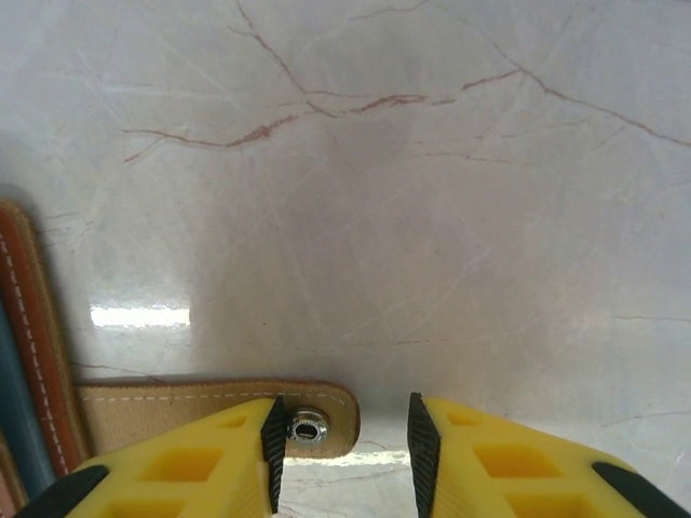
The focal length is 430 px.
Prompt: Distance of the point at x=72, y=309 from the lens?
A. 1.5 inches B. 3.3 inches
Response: B

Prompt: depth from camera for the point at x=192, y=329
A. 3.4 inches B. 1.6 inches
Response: A

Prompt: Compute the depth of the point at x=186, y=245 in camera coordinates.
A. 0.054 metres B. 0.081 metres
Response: B

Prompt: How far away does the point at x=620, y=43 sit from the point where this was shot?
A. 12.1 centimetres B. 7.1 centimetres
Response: B

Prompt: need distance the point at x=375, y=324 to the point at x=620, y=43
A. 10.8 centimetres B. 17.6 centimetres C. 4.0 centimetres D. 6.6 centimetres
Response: D

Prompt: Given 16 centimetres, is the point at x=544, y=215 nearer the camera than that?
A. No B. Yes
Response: B

